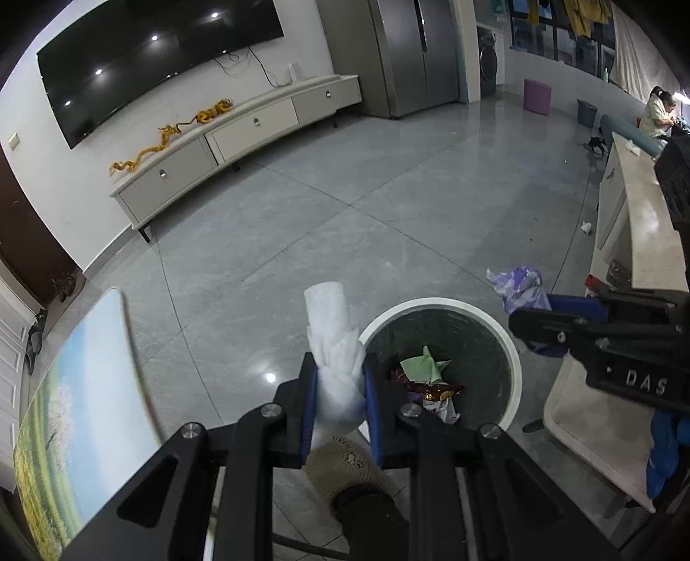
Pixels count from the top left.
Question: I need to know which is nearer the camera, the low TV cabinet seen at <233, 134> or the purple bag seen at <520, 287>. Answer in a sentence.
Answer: The purple bag is nearer.

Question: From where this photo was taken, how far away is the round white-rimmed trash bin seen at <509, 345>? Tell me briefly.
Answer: Somewhere near 12.4 inches.

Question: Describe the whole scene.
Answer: Black gripper jaws hold a twisted white item near an open bin on a grey tiled floor, and another gripper at the right holds something purple and crumpled. A large screen hangs on the wall above a low cabinet with a golden ornament on it. A person is at the far right in the background.

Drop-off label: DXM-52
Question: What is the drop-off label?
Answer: DXM-52

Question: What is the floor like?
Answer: The floor is covered in shiny grey tiles.

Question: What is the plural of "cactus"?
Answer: Cacti or cactuses

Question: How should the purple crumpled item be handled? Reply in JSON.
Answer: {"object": "purple crumpled item", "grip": "light pinch", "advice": "hold it gently so it does not slip or tear"}

